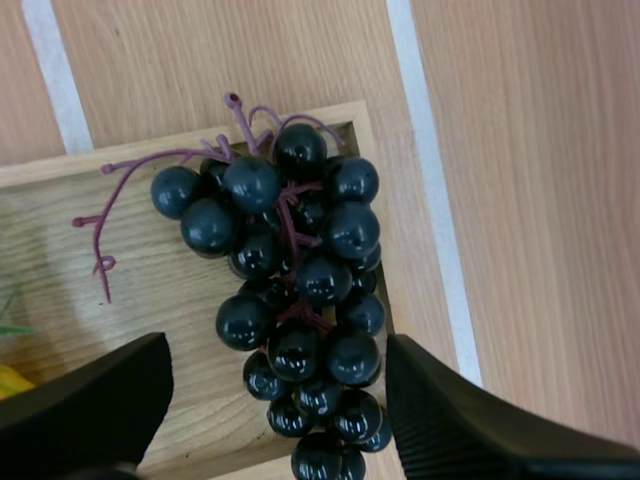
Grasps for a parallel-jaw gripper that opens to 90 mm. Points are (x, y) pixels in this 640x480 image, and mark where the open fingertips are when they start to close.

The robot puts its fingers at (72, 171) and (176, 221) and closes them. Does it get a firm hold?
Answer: No

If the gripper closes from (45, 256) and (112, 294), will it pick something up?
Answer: No

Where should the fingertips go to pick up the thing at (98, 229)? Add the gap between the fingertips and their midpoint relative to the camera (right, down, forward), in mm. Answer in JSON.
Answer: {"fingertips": [[74, 222], [133, 244]], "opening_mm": 26, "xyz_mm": [-96, -4, 170]}

